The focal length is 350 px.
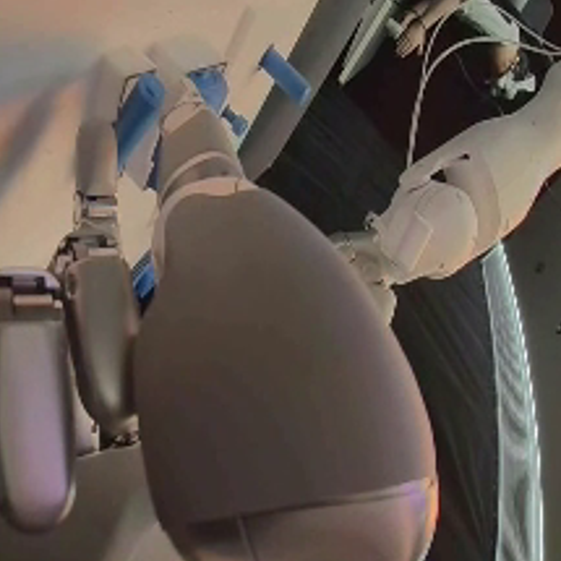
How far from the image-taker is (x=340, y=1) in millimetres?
404

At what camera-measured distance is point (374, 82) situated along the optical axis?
2.338 meters

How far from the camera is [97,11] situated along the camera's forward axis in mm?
93

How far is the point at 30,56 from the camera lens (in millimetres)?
78

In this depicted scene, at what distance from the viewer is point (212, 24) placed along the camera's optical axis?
16.7 cm

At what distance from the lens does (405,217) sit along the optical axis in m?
0.393

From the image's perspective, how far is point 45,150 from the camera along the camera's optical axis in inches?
4.38

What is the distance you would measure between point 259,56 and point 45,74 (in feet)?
0.622

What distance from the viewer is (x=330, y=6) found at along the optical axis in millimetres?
373

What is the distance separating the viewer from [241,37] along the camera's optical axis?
0.669 feet

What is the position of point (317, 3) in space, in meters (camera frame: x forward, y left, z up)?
(0.321, -0.051, 0.220)

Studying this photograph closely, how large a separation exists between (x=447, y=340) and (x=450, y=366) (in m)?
0.157

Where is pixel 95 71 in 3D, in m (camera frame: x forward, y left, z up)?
(0.110, 0.067, 0.065)

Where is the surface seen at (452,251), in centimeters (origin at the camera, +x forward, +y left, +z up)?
(38.3, -19.3, 2.1)

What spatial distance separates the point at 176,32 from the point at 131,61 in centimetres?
3.6
